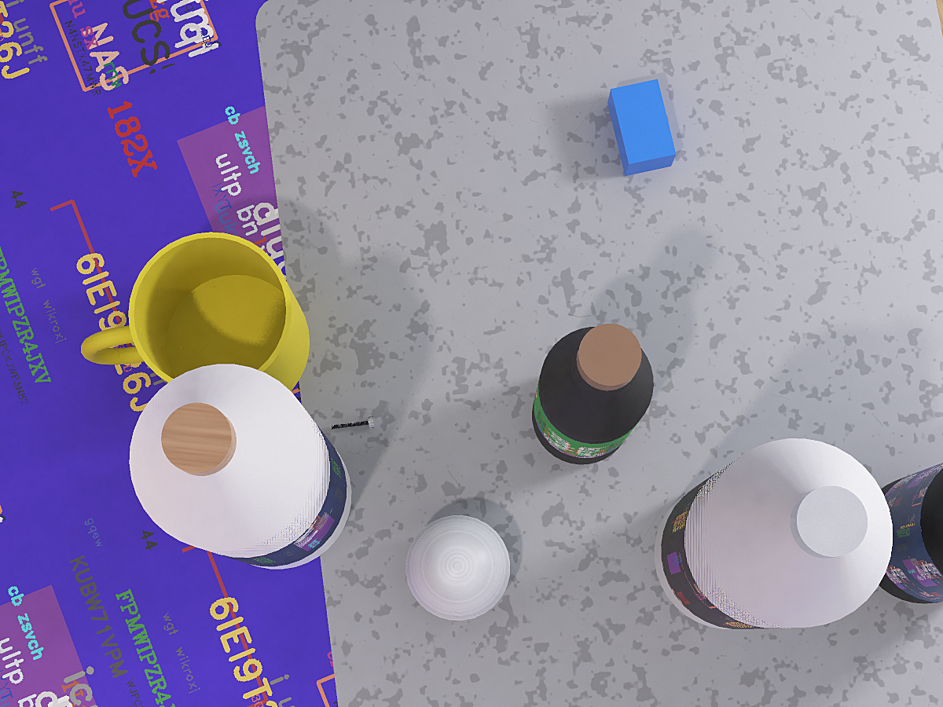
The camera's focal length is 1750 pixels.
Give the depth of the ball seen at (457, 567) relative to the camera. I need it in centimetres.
98.2

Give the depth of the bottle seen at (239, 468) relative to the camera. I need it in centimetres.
77.0

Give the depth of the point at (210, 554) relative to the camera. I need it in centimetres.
104.5

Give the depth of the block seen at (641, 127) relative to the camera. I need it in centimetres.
105.7

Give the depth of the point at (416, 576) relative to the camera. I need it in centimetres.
99.4

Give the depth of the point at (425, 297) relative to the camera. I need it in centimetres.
106.9

